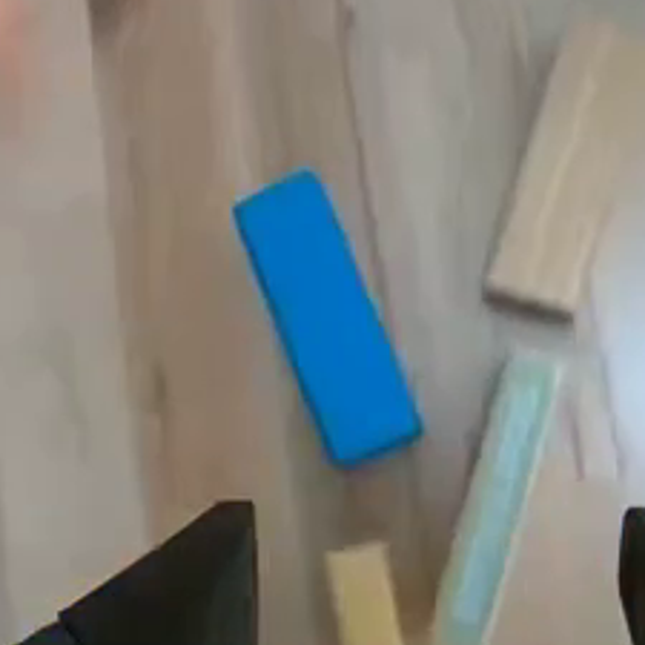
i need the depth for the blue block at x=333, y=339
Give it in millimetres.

244

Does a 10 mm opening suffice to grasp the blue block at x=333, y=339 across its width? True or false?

false

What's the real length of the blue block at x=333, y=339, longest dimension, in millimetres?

77

